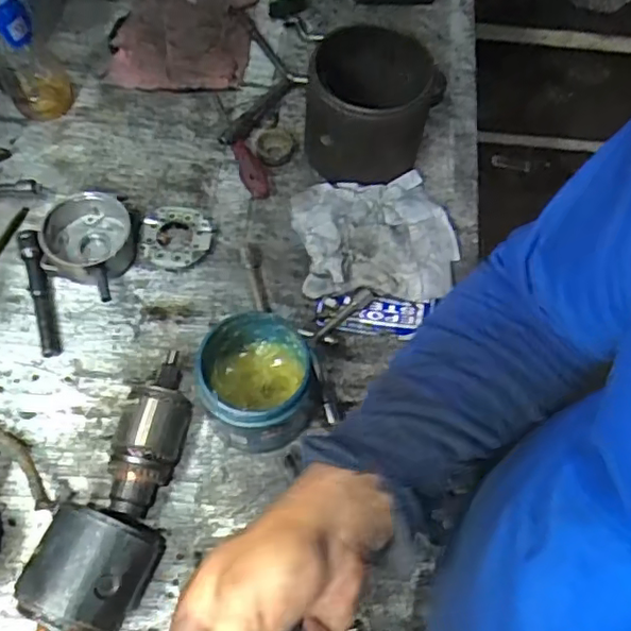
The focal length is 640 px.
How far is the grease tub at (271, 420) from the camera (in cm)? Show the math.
Edges: (255, 310), (255, 453)
Real span parallel to the image plane ≈ 11.6 cm
Span in pixels = 453 - 310 = 143 px
Depth = focal length · real span / span in pixels = 640 · 11.6 / 143 = 51.9 cm
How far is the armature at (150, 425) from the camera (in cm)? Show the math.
Edges: (178, 352), (123, 514)
Real span parallel to the image plane ≈ 14.2 cm
Span in pixels = √((178 - 123)² + (514 - 352)²) = 171 px
Depth = focal length · real span / span in pixels = 640 · 14.2 / 171 = 53.1 cm
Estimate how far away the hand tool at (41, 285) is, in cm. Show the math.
Edges: (26, 230), (55, 356)
Real span parallel to the image plane ≈ 12.1 cm
Span in pixels = √((55 - 26)² + (356 - 230)²) = 129 px
Depth = focal length · real span / span in pixels = 640 · 12.1 / 129 = 60.0 cm
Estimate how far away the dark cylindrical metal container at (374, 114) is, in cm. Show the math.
Edges: (374, 25), (374, 184)
Real span parallel to the image plane ≈ 16.1 cm
Span in pixels = 184 - 25 = 159 px
Depth = focal length · real span / span in pixels = 640 · 16.1 / 159 = 64.8 cm
